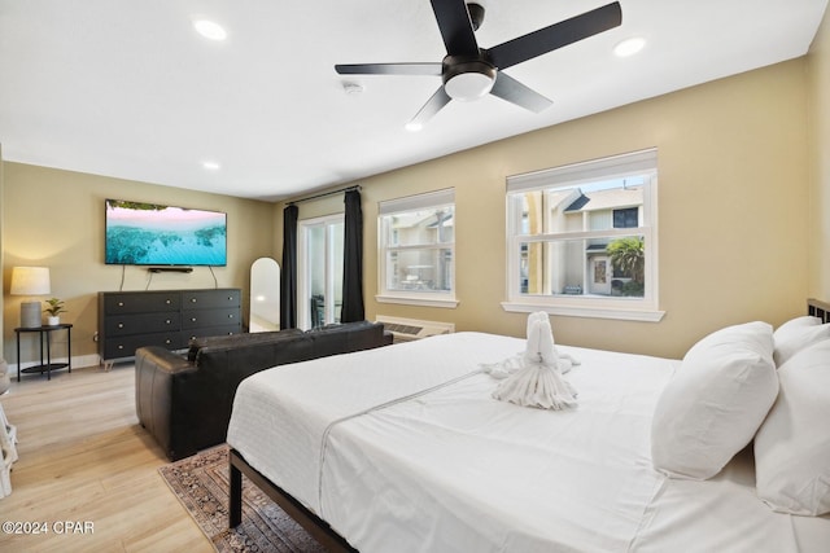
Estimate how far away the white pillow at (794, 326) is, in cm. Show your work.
Edges: (774, 333), (821, 318)
Physical size ≈ 20.4 cm
Size in the image = √((821 − 774)² + (333 − 318)²) = 49 px
Focal length ≈ 360 px
Distance = focal length × physical size ÷ size in the image = 360 × 20.4 ÷ 49 = 149.9 cm
